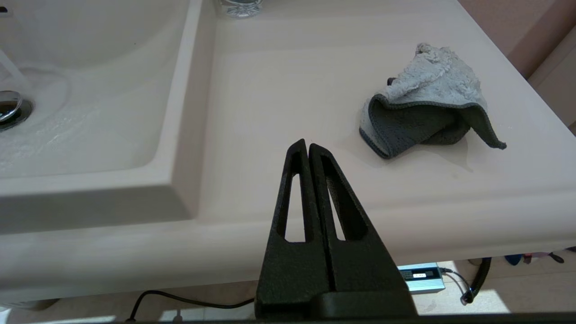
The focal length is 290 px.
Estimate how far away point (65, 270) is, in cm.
22.5
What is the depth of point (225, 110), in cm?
30.6
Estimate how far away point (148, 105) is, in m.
0.347
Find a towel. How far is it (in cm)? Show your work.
Pixel: (425, 110)
Edge pixels: (364, 104), (481, 94)
Size in the image = √((481 − 364)² + (104 − 94)²) = 117 px
Actual size ≈ 10.6 cm
Depth = focal length × actual size ÷ size in the image = 290 × 10.6 ÷ 117 = 26.3 cm
